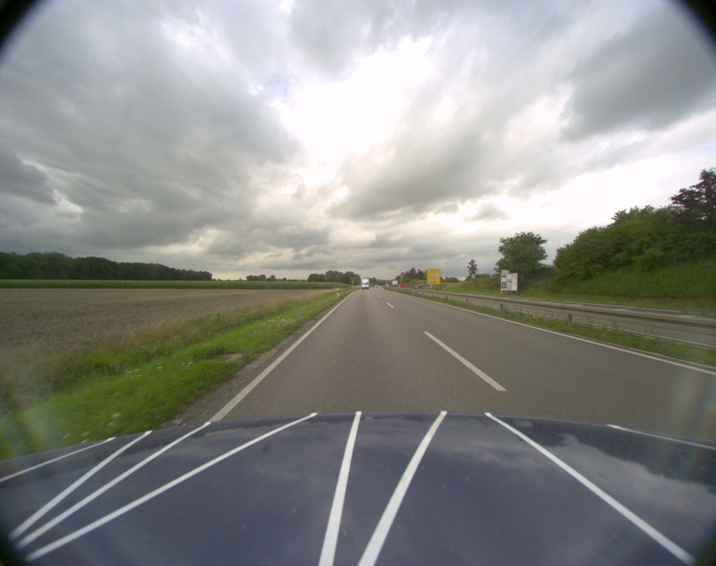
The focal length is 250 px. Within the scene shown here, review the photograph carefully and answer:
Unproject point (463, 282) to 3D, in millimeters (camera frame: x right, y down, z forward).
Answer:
(26893, -1006, 65224)

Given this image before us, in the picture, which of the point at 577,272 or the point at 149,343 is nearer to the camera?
the point at 149,343

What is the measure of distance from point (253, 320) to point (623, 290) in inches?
1267

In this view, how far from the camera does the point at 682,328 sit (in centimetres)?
501

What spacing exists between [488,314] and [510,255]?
31240 millimetres

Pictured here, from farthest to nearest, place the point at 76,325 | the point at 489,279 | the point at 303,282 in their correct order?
1. the point at 303,282
2. the point at 489,279
3. the point at 76,325

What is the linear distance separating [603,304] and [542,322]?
18.9 m

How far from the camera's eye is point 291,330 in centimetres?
857

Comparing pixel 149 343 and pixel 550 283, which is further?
pixel 550 283

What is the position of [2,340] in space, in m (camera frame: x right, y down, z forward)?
(-9.40, 1.43, 6.63)

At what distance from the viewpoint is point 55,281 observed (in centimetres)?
6075

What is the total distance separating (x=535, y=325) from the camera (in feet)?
29.2

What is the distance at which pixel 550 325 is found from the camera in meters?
8.24

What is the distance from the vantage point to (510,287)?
38043 millimetres

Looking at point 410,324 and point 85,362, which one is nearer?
point 85,362

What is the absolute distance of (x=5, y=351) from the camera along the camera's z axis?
5.36 metres

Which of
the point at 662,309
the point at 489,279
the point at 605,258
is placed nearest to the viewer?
the point at 662,309

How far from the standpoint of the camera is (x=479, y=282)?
55.4 m

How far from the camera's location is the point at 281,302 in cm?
1844

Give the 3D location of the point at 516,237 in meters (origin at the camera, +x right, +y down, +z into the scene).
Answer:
(24.13, -7.45, 38.67)

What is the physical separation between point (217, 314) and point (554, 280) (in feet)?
136

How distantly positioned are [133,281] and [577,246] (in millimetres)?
88891

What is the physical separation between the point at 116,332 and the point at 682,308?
3247cm
